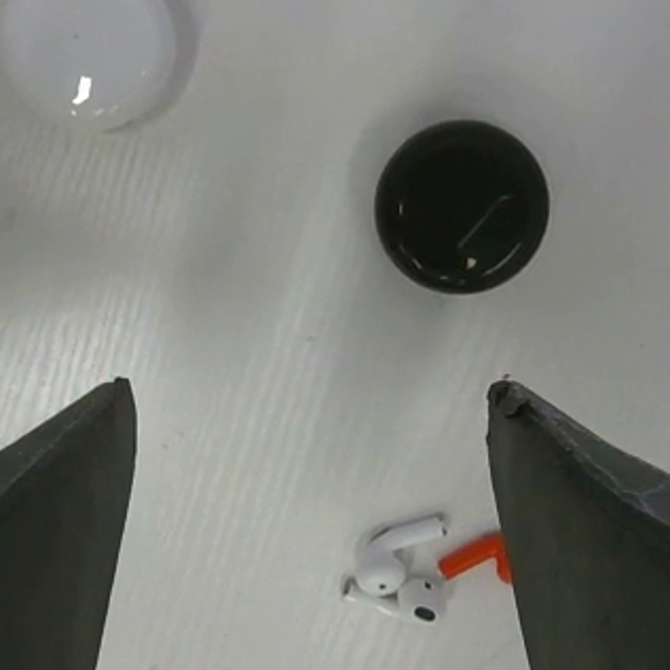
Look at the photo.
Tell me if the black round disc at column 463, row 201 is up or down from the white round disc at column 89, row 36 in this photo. down
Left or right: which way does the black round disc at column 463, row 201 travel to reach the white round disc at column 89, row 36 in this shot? left
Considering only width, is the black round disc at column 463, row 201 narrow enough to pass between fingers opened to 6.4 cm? yep
